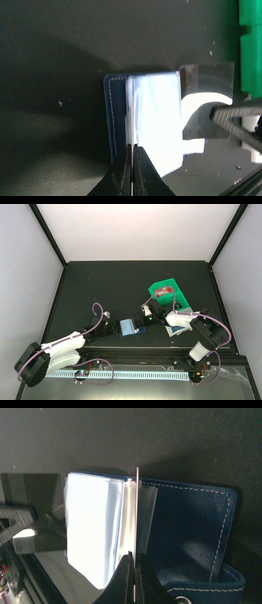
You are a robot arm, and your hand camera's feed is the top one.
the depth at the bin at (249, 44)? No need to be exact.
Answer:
around 27 centimeters
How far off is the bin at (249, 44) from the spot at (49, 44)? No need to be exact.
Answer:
around 31 centimeters
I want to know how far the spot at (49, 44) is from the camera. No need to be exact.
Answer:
around 9 centimeters
